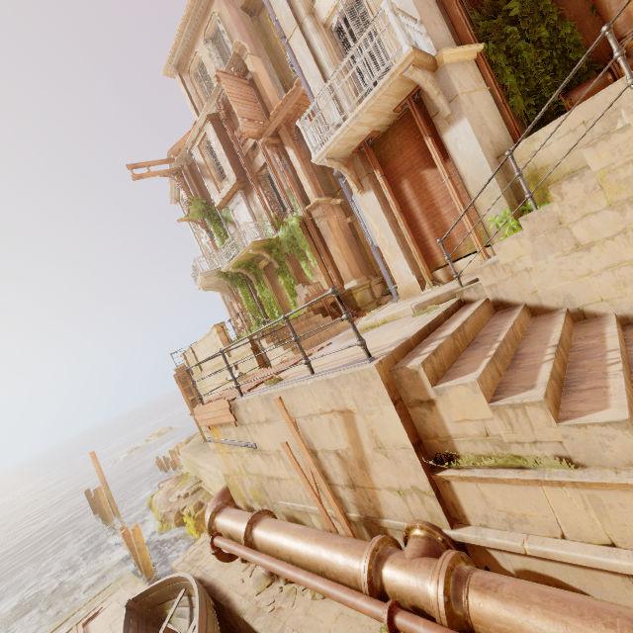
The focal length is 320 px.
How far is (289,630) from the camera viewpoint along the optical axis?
4762mm

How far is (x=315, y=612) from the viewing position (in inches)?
192

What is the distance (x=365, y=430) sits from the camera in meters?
3.94

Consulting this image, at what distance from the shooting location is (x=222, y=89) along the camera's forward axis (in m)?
16.8

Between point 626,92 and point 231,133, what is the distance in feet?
55.2

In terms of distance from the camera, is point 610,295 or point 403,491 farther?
point 610,295

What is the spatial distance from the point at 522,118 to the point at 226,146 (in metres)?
15.2

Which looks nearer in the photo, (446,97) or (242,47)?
(446,97)

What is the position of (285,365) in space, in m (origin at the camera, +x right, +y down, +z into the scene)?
(-0.76, 1.19, 7.72)

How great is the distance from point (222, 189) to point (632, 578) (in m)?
20.8

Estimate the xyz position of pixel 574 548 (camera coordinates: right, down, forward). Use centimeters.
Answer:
(225, 203, 277)

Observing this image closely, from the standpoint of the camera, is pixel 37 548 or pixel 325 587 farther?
pixel 37 548

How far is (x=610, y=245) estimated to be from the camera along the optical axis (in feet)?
14.1

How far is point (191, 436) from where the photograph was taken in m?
38.6

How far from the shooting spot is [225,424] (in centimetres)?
644

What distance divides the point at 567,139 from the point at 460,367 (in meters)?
5.57

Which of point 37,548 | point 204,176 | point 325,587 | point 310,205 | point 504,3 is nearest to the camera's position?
point 325,587

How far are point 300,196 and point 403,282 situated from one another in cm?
912

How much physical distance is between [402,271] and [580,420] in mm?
6721

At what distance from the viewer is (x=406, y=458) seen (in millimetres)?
3646

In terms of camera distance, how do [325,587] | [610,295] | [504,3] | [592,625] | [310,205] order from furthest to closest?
[310,205] > [504,3] > [610,295] > [325,587] > [592,625]

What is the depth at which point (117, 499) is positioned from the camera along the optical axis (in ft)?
104

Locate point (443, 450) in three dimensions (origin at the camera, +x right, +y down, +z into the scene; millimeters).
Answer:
(1419, 1496, 3533)
